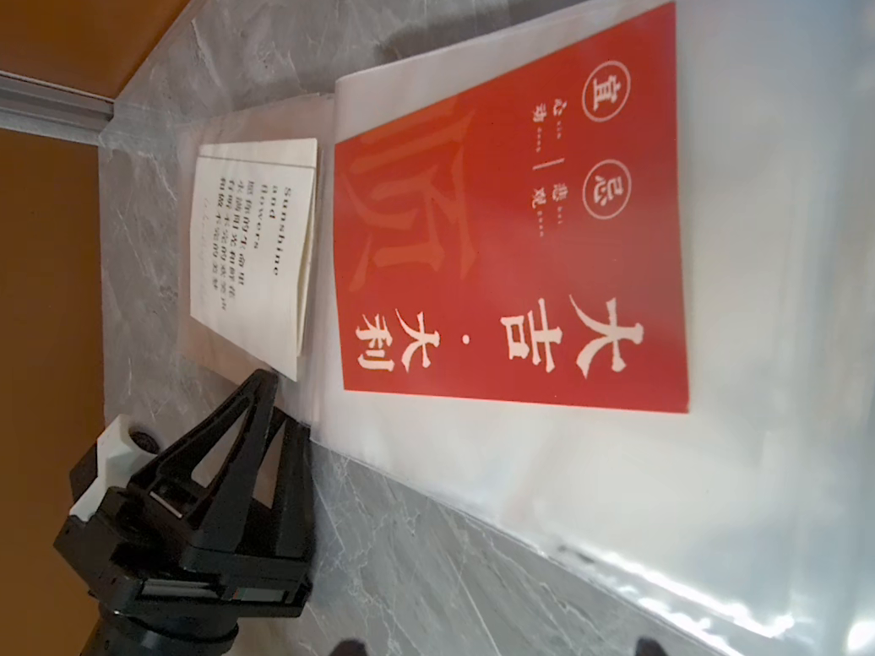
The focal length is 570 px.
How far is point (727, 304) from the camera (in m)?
0.13
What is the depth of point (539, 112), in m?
0.17
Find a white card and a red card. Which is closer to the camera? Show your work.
White card: pixel (252, 178), depth ≈ 31.6 cm
Red card: pixel (505, 199), depth ≈ 17.6 cm
Compare the depths: 17.6 < 31.6
Answer: red card
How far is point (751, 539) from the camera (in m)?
0.13
